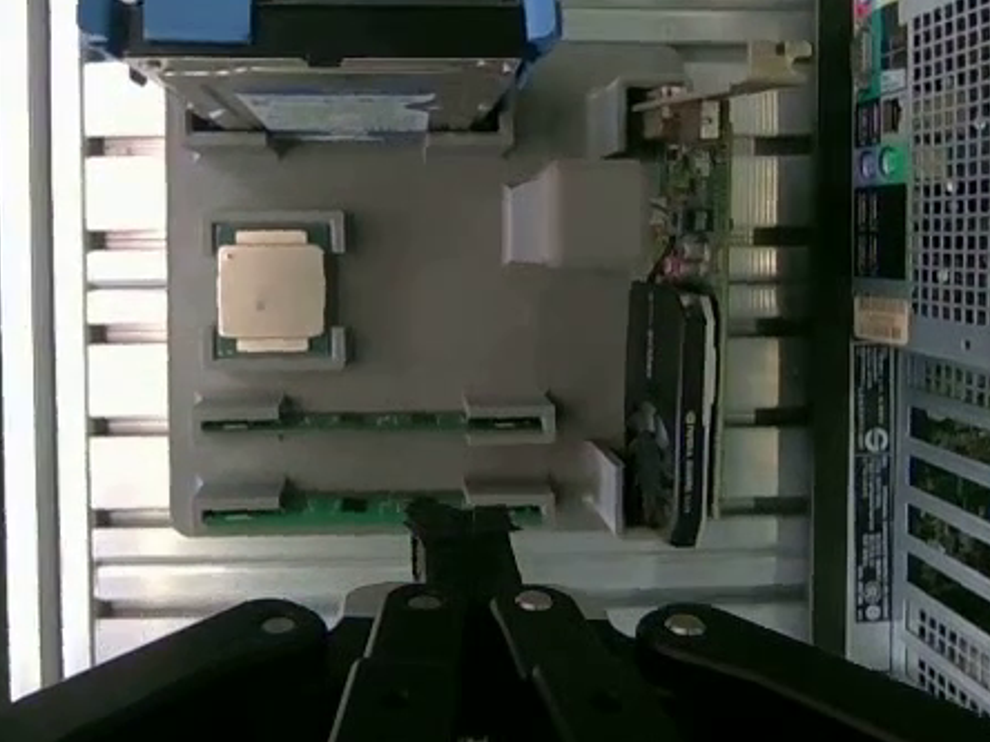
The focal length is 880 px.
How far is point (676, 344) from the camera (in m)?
0.305
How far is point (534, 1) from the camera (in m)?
0.212
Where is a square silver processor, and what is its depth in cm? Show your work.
Location: (270, 270)
Edges: (272, 230), (272, 353)
Span in pixels = 353 − 230 = 123 px
Actual span ≈ 5.0 cm
Depth = focal length × actual span ÷ span in pixels = 880 × 5.0 ÷ 123 = 35.8 cm
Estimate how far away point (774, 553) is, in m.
0.387
